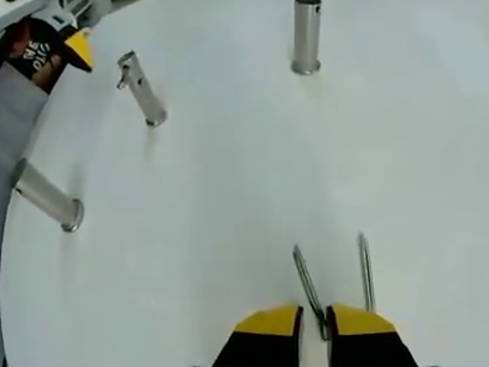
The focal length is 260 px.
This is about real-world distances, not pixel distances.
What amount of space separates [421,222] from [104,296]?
201 millimetres

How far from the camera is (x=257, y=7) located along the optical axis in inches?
11.45

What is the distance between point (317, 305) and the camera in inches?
4.64

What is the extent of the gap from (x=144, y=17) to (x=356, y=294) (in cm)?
46.7

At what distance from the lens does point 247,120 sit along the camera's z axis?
0.186 metres

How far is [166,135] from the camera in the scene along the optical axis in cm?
19.4

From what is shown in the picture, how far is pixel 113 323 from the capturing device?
130 mm

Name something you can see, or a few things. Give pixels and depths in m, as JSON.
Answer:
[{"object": "cotter pin", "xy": [310, 287], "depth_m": 0.123}]

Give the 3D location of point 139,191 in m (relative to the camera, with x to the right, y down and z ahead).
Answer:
(-0.074, 0.005, 0.173)

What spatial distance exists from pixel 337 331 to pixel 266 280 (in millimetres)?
53

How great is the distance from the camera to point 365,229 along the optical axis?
0.132m

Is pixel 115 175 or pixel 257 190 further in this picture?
pixel 115 175

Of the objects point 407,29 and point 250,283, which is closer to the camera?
point 250,283

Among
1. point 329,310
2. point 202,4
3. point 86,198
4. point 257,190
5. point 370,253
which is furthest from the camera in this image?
point 202,4

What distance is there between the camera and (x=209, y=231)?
0.489ft

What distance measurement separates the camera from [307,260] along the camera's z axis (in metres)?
0.130

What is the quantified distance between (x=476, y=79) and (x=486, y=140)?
0.318 feet

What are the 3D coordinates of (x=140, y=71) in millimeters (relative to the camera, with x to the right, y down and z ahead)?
(-74, -74, 157)
